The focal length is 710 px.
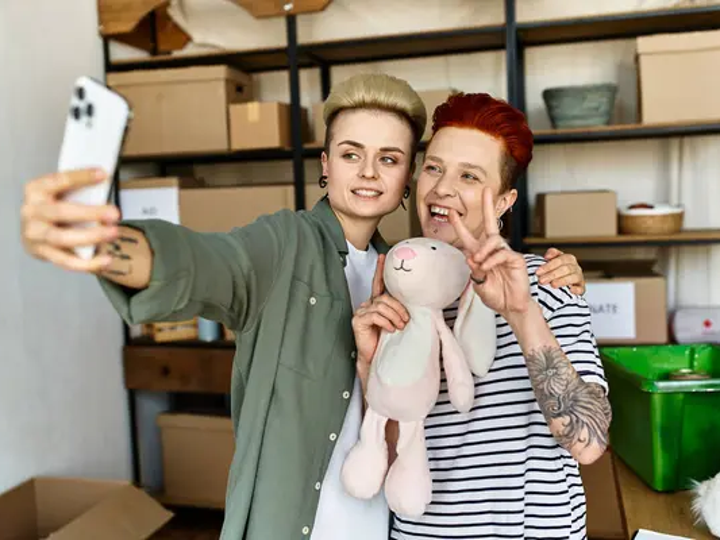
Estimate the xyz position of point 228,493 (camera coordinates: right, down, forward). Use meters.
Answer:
(-0.21, 0.36, 1.15)

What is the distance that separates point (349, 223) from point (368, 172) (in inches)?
4.3

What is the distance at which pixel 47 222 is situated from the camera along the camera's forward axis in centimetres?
66

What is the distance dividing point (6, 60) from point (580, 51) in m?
2.17

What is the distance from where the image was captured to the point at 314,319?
1.13m

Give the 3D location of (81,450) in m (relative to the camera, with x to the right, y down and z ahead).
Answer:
(-1.08, 0.70, 2.79)

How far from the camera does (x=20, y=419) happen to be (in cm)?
242

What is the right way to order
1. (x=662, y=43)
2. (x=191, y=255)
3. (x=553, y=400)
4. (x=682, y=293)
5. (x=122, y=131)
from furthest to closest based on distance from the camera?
(x=682, y=293), (x=662, y=43), (x=553, y=400), (x=191, y=255), (x=122, y=131)

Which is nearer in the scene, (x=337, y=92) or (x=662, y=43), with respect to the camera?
(x=337, y=92)

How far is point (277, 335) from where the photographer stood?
1.10m

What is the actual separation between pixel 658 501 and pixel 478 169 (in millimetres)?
766

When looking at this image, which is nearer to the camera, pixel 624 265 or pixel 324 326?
pixel 324 326

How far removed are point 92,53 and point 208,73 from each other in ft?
1.78

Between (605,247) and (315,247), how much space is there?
1.88 m

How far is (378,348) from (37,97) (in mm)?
2032

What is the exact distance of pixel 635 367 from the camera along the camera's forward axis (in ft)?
5.66

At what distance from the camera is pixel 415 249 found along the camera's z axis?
3.51ft

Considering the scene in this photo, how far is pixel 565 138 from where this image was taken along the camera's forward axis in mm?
2605

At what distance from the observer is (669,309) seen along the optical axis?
2.89 meters

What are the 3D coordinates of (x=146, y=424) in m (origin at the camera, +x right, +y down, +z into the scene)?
(-0.96, 0.70, 3.22)

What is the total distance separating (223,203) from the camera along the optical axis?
286 centimetres

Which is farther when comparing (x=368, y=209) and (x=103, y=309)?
(x=103, y=309)

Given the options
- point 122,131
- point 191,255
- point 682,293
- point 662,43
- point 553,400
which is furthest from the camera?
point 682,293
